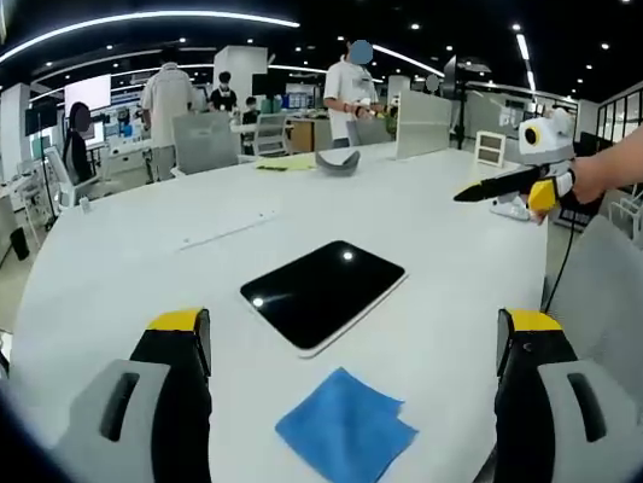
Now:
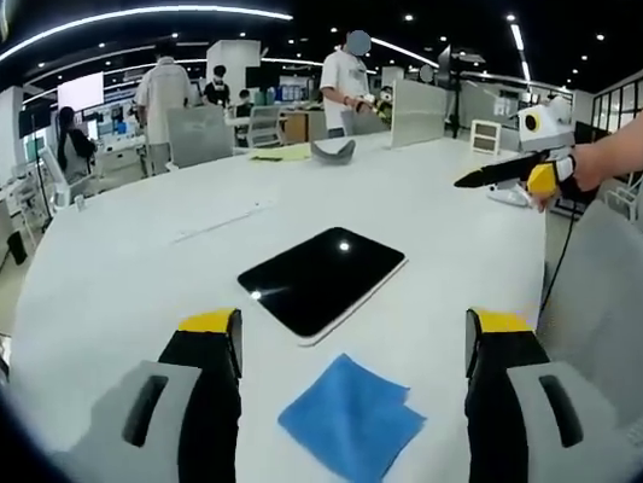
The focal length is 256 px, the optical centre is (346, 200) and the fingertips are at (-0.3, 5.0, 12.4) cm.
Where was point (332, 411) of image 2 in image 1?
[328, 423]
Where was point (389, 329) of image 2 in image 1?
[387, 343]
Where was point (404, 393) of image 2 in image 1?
[398, 406]
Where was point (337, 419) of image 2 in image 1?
[332, 430]
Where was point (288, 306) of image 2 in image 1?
[289, 318]
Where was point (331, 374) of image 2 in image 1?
[328, 387]
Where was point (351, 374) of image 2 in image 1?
[348, 388]
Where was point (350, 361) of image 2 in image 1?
[347, 375]
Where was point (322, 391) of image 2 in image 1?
[319, 403]
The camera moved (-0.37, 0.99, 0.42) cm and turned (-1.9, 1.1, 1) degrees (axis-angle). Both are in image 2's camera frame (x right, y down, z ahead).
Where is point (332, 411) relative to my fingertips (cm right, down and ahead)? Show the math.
In image 1: (328, 423)
Lens distortion: too large to triangulate
Estimated depth ~ 16.3 cm
Right of the camera ~ -1.2 cm
Down from the camera ~ 18.1 cm
Offset = (right, down, depth) - fingertips = (-1.2, 18.1, 16.3) - (-0.3, 5.0, 12.4) = (-0.9, 13.1, 3.9) cm
Between the fingers? no
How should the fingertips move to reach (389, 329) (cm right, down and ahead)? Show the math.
In image 1: (387, 343)
Lens distortion: too large to triangulate
Estimated depth ~ 27.3 cm
Right of the camera ~ 5.0 cm
Down from the camera ~ 15.2 cm
Offset = (right, down, depth) - fingertips = (5.0, 15.2, 27.3) - (-0.3, 5.0, 12.4) = (5.3, 10.2, 14.9) cm
Between the fingers? no
